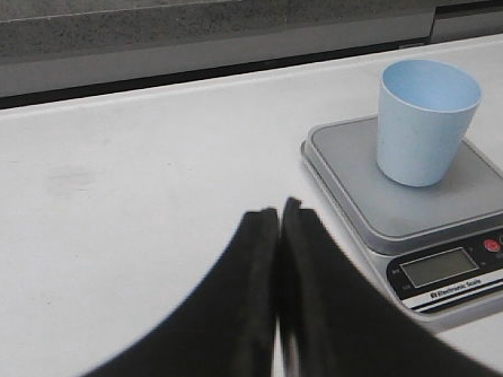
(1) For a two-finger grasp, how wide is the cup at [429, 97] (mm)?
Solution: 65
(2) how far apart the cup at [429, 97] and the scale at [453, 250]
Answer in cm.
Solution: 12.3
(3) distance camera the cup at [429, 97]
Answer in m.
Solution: 0.459
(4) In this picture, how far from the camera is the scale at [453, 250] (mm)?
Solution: 416
